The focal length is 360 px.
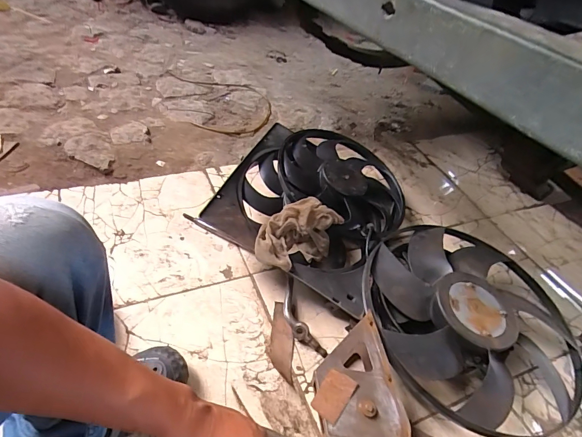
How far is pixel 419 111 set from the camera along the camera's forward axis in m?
1.392

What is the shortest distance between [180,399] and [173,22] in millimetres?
1634

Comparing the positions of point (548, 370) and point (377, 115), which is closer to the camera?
point (548, 370)

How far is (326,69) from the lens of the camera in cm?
152.6

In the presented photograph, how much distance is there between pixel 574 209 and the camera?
1250 mm

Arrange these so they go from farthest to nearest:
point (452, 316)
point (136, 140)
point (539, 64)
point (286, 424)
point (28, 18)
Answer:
1. point (28, 18)
2. point (136, 140)
3. point (452, 316)
4. point (286, 424)
5. point (539, 64)

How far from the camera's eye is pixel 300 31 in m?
1.604

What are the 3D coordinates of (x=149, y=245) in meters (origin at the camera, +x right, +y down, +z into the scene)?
(-0.342, 0.065, 0.826)

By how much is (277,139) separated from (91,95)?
64.0cm

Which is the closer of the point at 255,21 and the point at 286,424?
the point at 286,424

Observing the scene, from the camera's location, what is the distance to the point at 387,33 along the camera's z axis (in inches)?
25.35

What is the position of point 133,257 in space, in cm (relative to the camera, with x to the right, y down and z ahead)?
(-36.6, 9.0, 79.5)

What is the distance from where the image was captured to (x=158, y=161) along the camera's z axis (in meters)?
1.006

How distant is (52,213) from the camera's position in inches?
12.02

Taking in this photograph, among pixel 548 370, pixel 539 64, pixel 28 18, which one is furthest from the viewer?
pixel 28 18

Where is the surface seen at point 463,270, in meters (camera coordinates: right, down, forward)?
(0.383, 0.119, 0.852)

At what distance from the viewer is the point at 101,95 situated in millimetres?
1113

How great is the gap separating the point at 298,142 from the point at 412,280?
455 mm

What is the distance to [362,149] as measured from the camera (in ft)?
3.625

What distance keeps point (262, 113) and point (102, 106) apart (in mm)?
530

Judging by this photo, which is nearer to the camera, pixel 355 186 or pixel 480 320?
pixel 480 320

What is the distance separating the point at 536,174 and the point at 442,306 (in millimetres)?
295

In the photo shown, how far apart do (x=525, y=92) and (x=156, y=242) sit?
0.746 m
